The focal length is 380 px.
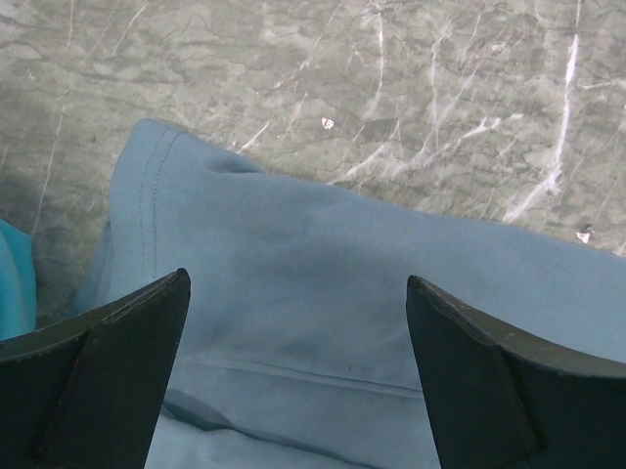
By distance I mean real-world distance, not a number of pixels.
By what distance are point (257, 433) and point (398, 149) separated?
182 millimetres

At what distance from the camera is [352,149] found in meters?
0.22

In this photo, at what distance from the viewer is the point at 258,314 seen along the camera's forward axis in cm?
21.3

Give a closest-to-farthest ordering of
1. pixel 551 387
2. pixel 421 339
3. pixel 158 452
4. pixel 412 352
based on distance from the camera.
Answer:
pixel 551 387 < pixel 421 339 < pixel 158 452 < pixel 412 352

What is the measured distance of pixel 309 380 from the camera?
216 mm

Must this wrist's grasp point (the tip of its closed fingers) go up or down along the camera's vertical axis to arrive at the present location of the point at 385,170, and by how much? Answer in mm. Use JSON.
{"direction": "up", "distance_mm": 57}

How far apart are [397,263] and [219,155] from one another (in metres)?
0.12

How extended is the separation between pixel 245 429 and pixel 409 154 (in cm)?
18.3

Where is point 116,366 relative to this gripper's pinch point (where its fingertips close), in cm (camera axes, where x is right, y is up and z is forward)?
(-4.3, -1.5, -5.4)

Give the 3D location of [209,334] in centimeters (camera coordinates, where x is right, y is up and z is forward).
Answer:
(-5.6, -5.4, 21.0)

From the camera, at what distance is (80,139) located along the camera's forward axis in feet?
0.67

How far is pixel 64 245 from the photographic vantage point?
0.20 meters

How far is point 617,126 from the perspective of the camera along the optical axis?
9.62 inches

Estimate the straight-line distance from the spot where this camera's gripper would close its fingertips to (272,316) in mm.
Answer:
72

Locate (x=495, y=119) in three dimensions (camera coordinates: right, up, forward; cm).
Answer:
(11.3, 7.2, 23.4)

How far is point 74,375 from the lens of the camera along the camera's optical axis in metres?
0.08

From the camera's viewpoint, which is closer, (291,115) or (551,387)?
(551,387)

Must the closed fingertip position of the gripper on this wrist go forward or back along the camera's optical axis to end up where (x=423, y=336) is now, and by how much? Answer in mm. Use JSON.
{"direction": "back", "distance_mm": 23}

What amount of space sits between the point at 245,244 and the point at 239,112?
74 mm

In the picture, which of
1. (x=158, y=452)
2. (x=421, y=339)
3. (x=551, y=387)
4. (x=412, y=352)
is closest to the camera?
(x=551, y=387)

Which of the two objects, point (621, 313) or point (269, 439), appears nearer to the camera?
point (269, 439)

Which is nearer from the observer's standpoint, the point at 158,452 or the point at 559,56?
the point at 158,452

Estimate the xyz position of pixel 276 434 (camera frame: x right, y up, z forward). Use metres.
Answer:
(-0.020, -0.111, 0.214)

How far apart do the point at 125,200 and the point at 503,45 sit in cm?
24.3

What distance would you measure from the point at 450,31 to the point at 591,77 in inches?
3.86

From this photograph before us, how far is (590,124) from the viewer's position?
0.794ft

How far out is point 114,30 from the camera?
20.7cm
